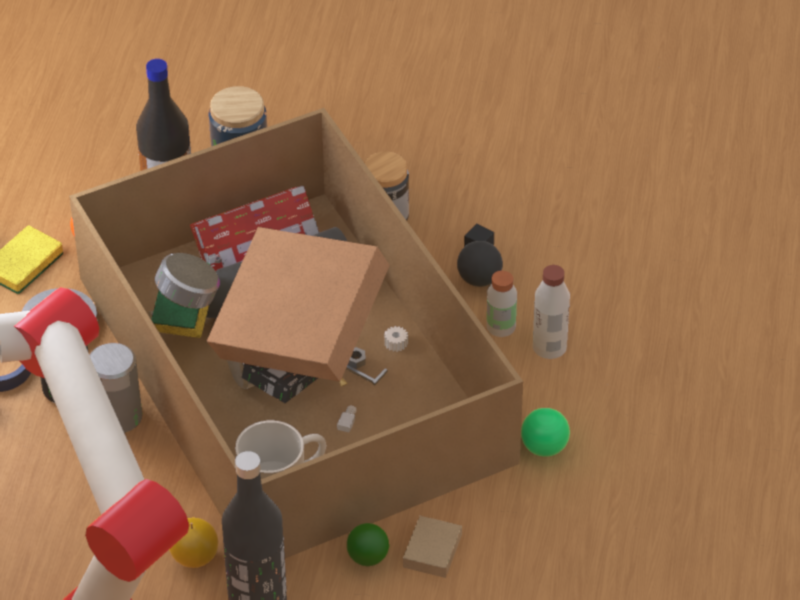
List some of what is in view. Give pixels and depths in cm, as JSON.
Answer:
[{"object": "sponge", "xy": [27, 258], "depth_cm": 382.9}, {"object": "ball", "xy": [545, 432], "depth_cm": 355.2}]

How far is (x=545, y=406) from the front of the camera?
366.2 centimetres

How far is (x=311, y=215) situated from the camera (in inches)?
151.00

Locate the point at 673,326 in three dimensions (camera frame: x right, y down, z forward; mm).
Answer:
(392, 38, 3765)

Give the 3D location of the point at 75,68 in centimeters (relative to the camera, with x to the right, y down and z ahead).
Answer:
(-51.2, -36.5, 415.0)

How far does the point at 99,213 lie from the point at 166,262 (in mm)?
188

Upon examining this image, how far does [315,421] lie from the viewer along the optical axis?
364.1 centimetres

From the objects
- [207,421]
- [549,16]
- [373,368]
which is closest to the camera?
[207,421]

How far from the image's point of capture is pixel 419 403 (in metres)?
3.663

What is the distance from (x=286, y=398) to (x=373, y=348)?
218 mm

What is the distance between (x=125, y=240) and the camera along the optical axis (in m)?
3.813

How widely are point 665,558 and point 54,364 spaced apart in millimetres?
846

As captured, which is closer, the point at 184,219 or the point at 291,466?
the point at 291,466

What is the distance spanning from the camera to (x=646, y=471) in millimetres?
3581

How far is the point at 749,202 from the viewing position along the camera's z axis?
12.917ft

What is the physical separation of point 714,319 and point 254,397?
671mm

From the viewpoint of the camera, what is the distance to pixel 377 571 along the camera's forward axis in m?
3.466
